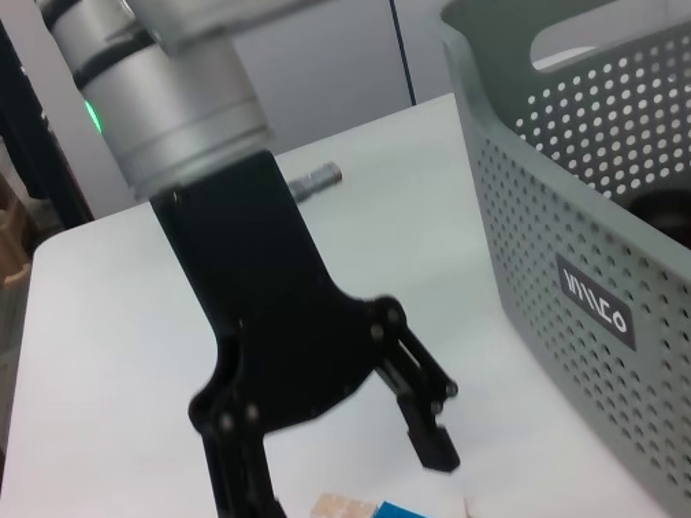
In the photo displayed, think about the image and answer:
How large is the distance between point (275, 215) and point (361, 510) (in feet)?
0.609

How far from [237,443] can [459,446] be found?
0.176 meters

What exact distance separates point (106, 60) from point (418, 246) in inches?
14.16

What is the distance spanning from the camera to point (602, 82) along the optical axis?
0.498 metres

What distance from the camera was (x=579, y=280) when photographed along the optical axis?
1.156 ft

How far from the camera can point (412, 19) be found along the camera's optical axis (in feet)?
3.145

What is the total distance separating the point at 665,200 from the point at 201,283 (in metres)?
0.350

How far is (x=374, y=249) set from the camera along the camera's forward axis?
616mm

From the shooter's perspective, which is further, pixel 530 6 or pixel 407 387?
pixel 530 6

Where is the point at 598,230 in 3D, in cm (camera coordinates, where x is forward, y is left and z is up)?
(31.8, -9.5, 1.1)

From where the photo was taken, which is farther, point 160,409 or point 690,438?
point 160,409

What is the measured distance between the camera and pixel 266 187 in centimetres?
28.9

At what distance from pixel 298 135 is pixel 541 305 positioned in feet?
2.057

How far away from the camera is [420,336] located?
1.694 ft

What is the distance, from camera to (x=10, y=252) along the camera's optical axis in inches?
92.28

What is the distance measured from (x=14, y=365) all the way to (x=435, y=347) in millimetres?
1714

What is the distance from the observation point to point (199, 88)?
0.910ft

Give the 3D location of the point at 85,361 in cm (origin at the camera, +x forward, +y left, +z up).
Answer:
(59.3, 18.7, -7.4)

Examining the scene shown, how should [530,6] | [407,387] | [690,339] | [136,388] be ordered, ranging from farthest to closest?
1. [136,388]
2. [530,6]
3. [407,387]
4. [690,339]

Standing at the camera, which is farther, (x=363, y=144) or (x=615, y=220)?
(x=363, y=144)

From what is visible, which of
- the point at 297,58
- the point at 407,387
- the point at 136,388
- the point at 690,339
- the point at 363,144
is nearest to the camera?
the point at 690,339

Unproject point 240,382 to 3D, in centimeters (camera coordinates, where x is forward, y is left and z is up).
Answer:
(29.1, 3.7, -4.3)

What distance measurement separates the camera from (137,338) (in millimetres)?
601
